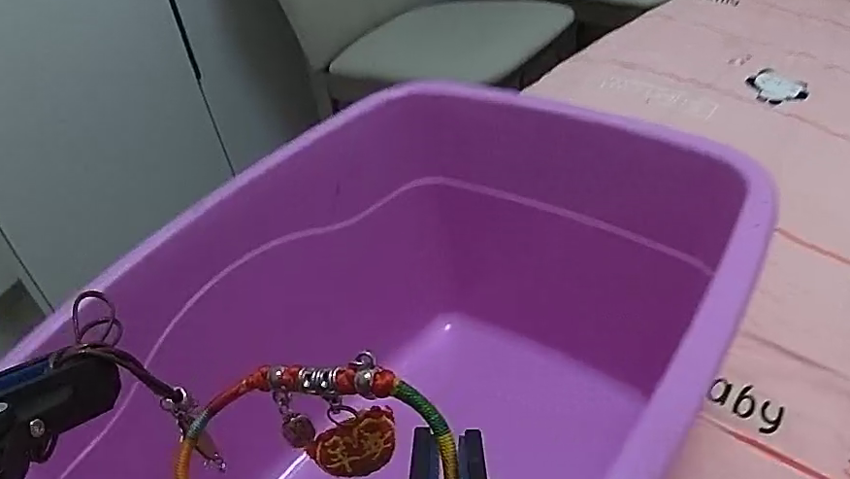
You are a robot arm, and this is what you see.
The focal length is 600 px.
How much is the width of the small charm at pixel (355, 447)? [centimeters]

1.4

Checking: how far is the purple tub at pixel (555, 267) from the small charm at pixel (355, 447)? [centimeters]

26.5

